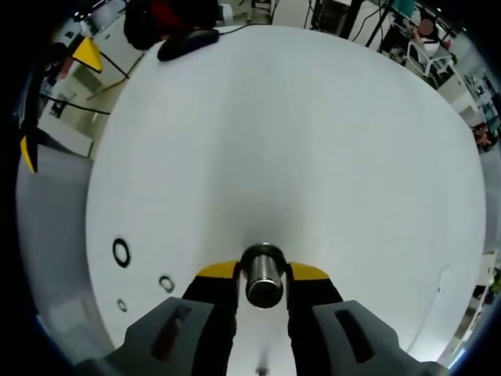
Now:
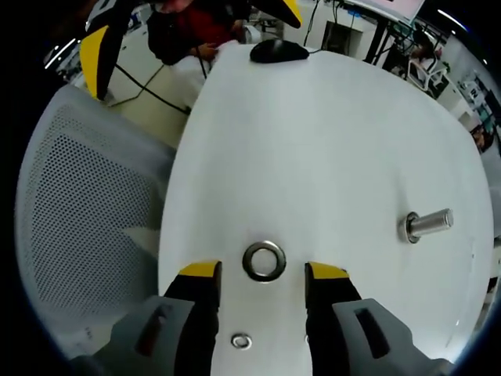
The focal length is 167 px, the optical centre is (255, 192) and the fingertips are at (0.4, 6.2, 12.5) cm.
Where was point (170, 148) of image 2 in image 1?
[91, 160]
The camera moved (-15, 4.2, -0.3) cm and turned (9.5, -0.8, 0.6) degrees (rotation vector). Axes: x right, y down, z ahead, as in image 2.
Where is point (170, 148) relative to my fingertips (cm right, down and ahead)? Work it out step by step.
Match in image 1: (91, 160)
Lens distortion: too large to triangulate
Depth by eye: about 18.2 cm
Right of the camera: about -10.6 cm
Down from the camera: about -5.4 cm
Offset = (right, down, depth) - fingertips = (-10.6, -5.4, 18.2) - (0.4, 6.2, 12.5) = (-11.0, -11.6, 5.7) cm
Between the fingers? no
